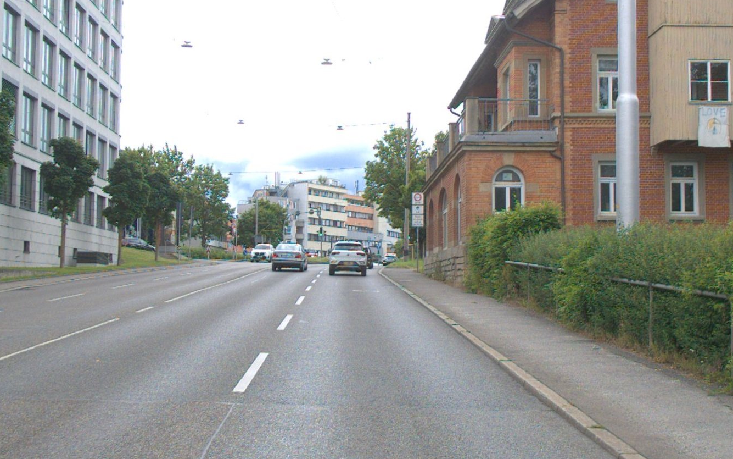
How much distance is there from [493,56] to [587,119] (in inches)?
228

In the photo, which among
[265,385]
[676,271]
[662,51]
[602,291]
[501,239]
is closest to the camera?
[265,385]

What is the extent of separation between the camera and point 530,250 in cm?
1937

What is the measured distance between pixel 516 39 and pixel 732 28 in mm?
6748

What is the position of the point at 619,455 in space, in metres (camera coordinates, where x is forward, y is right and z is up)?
(6.49, 1.85, -1.58)

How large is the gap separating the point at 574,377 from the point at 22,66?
39.8 metres

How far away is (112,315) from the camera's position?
17341mm

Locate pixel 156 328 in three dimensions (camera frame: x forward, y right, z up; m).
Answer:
(14.68, -3.48, -1.57)

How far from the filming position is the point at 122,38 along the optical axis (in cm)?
6279

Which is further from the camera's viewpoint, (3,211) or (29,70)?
(29,70)

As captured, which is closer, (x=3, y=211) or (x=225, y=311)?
(x=225, y=311)

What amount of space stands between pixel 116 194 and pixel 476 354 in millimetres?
44145

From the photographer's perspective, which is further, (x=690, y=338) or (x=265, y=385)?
(x=690, y=338)

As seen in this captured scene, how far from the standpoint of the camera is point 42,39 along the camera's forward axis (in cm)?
4632

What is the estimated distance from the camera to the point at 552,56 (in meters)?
29.4

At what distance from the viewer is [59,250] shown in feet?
162

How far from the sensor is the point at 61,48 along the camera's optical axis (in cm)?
4933

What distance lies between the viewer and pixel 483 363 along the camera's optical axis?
11242 millimetres

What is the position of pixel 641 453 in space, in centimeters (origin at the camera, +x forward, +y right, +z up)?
(639, 198, -153)

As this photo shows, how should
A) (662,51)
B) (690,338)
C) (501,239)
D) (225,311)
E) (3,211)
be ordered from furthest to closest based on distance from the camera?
(3,211) → (662,51) → (501,239) → (225,311) → (690,338)

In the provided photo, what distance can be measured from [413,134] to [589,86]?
50.0 meters

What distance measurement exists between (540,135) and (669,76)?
429cm

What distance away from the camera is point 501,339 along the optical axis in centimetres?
1366
